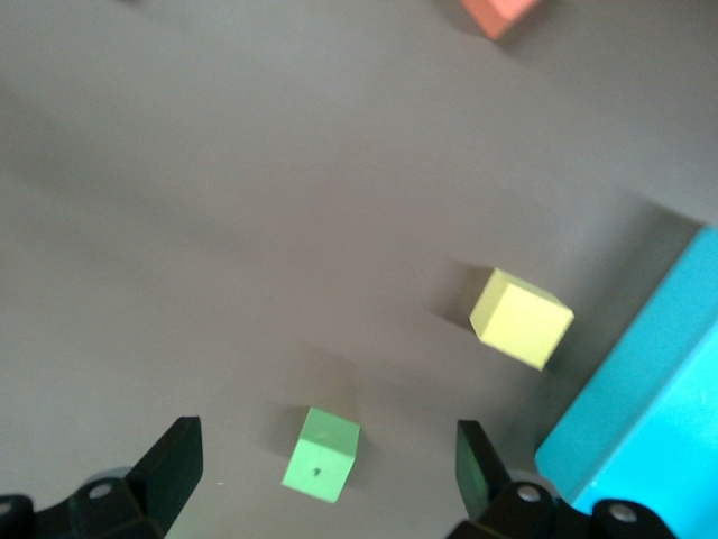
**depth from camera for the green cube @ (x=320, y=454)
Report lengths in m. Digits only.**
0.436

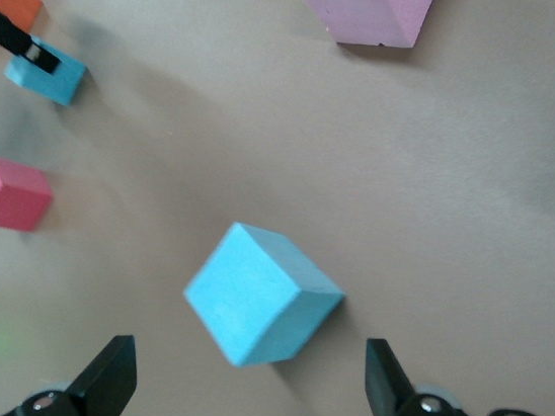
**depth from camera for the block @ (x=260, y=294)
Report lengths in m. Digits only.**
0.221

